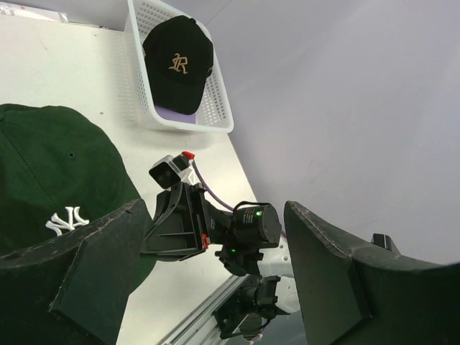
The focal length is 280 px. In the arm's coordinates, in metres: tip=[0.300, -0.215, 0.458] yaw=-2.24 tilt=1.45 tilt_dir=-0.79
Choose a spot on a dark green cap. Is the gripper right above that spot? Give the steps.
Dark green cap: pixel (67, 187)
Spot straight below the gripper: (15, 287)
Offset right in the picture ≈ -0.026 m, ignoring height (the point only appears right of the landing spot because of the viewpoint)
Offset up in the picture ≈ 0.072 m
Picture right, in the arm's axes = (cos(yaw), sin(yaw)) = (cos(-2.24), sin(-2.24)) = (-0.620, -0.784)
Picture up, in the arm's axes = (-sin(yaw), cos(yaw)) = (0.784, -0.620)
Move = offset right × picture right + offset up × picture up = -0.026 × (-0.620, -0.784) + 0.072 × (0.784, -0.620) = (0.073, -0.024) m
Goal = tip + move = (0.300, -0.215) + (0.073, -0.024) = (0.373, -0.239) m
Length of the move = √(0.073² + (-0.024)²) = 0.077 m
Lined up (within 0.02 m)? 0.077 ≥ 0.02, so no
